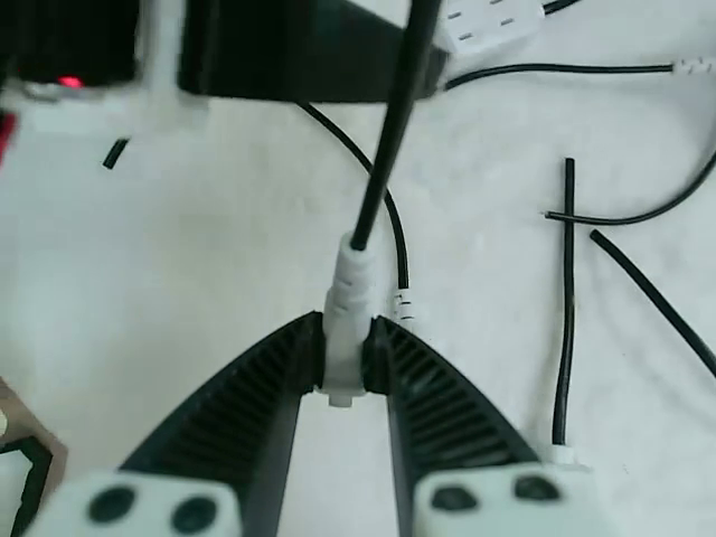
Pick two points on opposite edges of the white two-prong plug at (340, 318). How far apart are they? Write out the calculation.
Physical span ≈ 1.2 cm
Edges: (323, 316), (370, 323)
Span in the image = √((370 - 323)² + (323 - 316)²) = 48 px
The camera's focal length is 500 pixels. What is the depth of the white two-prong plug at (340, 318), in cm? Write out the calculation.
Depth = focal length · physical span / span in the image = 500 · 1.2 / 48 = 12.5 cm
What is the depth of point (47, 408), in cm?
22.2
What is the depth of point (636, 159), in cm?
25.0
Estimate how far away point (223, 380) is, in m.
0.104
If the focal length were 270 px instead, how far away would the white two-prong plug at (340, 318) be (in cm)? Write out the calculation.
Depth = focal length · physical span / span in the image = 270 · 1.2 / 48 = 6.8 cm
